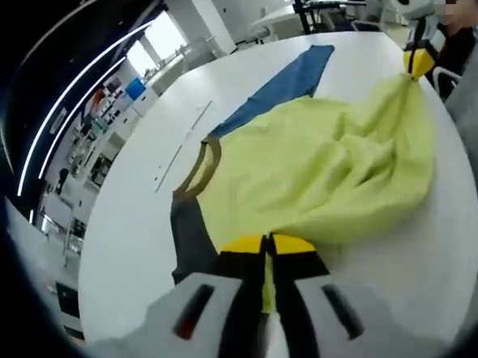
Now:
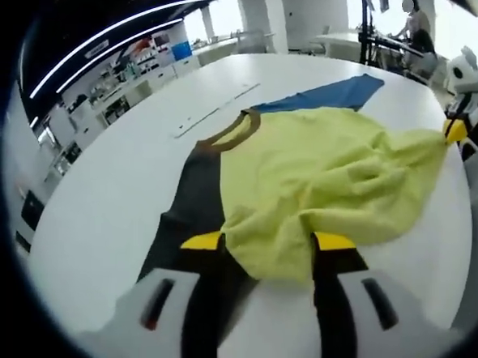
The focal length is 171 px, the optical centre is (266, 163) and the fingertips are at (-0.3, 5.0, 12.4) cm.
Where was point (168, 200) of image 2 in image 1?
[172, 257]
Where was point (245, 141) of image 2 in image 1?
[213, 175]
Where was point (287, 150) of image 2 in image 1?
[252, 172]
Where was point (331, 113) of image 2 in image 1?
[284, 111]
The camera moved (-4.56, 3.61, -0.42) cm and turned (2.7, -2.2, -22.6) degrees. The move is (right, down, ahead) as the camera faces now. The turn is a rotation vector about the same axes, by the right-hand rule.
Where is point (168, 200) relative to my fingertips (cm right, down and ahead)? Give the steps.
Same point in image 1: (172, 257)
Lens distortion: too large to triangulate
Depth by eye ≈ 22.0 cm
Right of the camera ≈ -14.6 cm
Down from the camera ≈ 5.5 cm
Offset = (right, down, depth) - fingertips = (-14.6, 5.5, 22.0) - (-0.3, 5.0, 12.4) = (-14.3, 0.5, 9.6) cm
Is that point where the fingertips would close? no
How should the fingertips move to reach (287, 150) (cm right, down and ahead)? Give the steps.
Same point in image 1: (252, 172)
Lens distortion: small
Corrected for the turn = (252, 172) rotated by (-2.7, 2.2, 22.6) degrees = (254, 175)
Shift in x = 254 - 287 = -33 px
Pixels from centre = 254 - 266 = -12 px
Depth = (focal length × move right - pixels from centre × move ahead) / shift = (171 × (-4.56) - (-12) × (-0.42)) / (-33) = (-779.76 - 5.04) / (-33) = -784.8 / (-33) = 23.8 cm
Right of the camera = (x - centre x) × depth / focal length = (287 - 266) × 23.8 / 171 = 2.9 cm
Down from the camera = (y - centre y) × depth / focal length = (150 - 163) × 23.8 / 171 = -1.8 cm
Offset = (right, down, depth) - fingertips = (2.9, -1.8, 23.8) - (-0.3, 5.0, 12.4) = (3.2, -6.8, 11.4) cm
Is that point where the fingertips would close? no
